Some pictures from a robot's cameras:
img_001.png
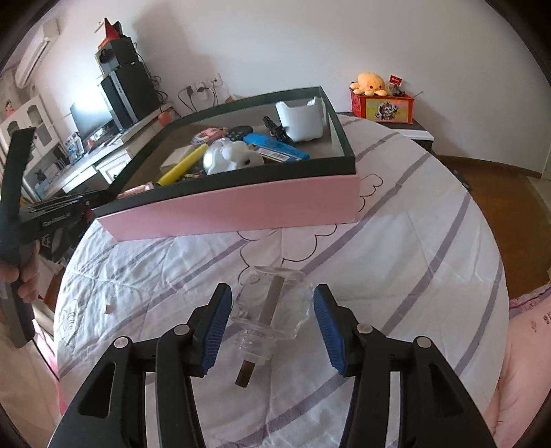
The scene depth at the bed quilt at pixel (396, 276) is 4.7 inches.
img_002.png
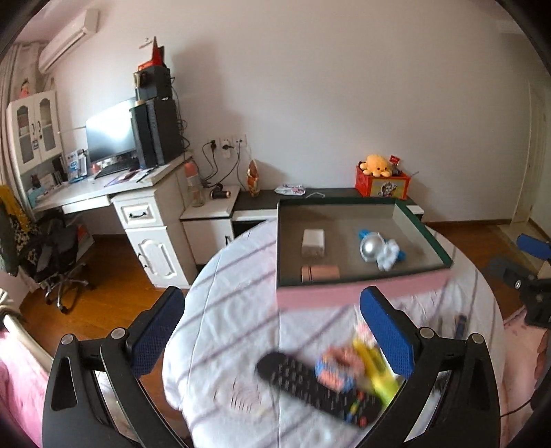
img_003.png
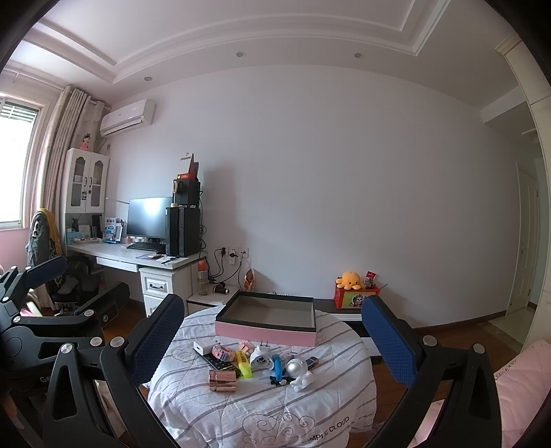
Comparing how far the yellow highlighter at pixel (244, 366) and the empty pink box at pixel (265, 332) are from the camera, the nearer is the yellow highlighter.
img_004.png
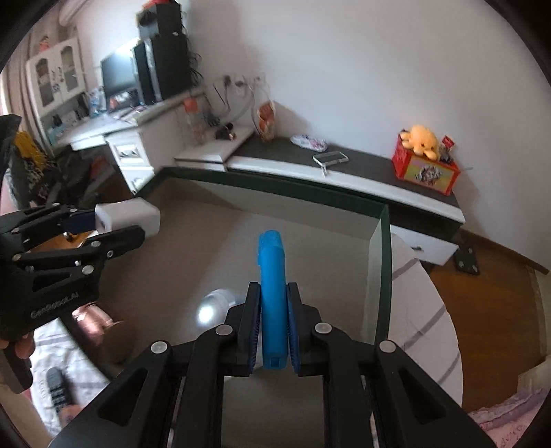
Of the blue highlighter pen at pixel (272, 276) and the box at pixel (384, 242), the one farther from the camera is the box.
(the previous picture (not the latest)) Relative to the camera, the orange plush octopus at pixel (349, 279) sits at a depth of 56.6 inches.
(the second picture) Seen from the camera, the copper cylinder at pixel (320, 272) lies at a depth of 10.6 inches.
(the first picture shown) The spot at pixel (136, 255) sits 7.6 inches from the camera.
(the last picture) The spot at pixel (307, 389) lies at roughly 5.1 inches from the camera.
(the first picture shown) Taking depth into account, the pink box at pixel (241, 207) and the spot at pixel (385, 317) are 5.0 inches apart.
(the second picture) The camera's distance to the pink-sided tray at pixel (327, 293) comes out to 10.0 inches.
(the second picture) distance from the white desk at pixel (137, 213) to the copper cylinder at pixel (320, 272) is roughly 38.4 inches
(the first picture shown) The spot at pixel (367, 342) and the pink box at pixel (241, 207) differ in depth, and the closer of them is the spot at pixel (367, 342).
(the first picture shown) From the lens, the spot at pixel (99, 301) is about 6.5 inches away.
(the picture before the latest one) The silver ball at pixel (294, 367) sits 14.3 inches from the camera.
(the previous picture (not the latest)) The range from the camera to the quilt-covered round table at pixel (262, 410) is 11.0 inches.
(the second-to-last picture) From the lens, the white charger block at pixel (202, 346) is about 16.6 inches away.
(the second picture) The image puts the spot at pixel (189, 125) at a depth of 46.6 inches.
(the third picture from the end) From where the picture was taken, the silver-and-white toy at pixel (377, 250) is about 12.2 inches away.
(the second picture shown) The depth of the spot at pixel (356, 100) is 42.7 inches.
